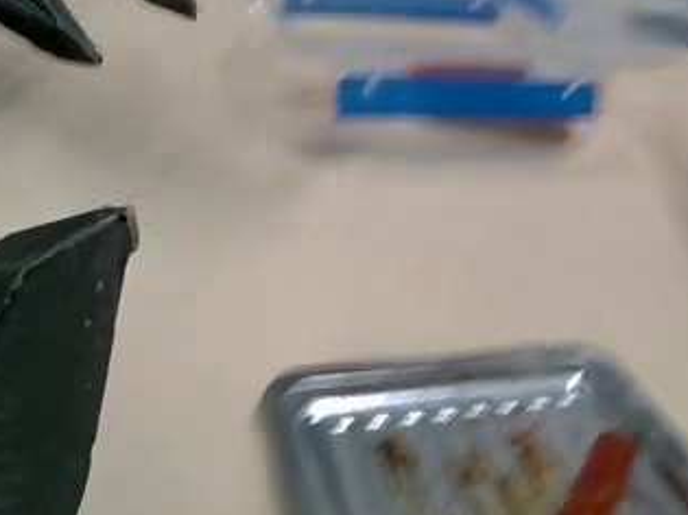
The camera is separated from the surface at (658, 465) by 279 millimetres.
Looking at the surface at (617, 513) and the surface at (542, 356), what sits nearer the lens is the surface at (617, 513).
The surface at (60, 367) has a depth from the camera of 82 millimetres.
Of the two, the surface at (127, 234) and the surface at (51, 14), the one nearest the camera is the surface at (127, 234).
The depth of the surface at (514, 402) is 295 millimetres.
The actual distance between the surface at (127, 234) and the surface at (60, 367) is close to 27 millimetres.
